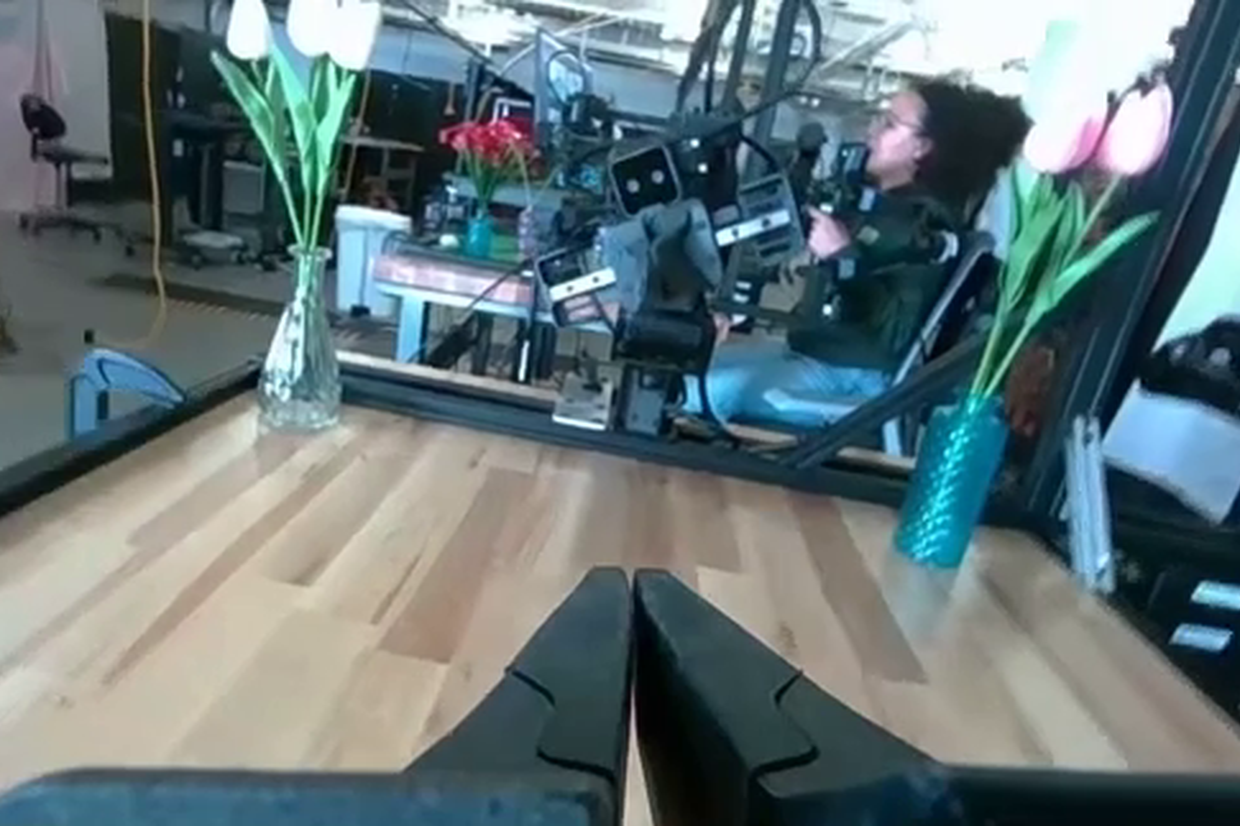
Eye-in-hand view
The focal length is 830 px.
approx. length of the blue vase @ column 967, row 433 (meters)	0.132
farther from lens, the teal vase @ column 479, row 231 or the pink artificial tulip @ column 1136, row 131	teal vase
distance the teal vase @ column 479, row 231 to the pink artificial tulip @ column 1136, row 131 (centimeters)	178.0
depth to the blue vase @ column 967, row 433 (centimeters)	61.1
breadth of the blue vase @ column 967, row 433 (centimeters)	5.4
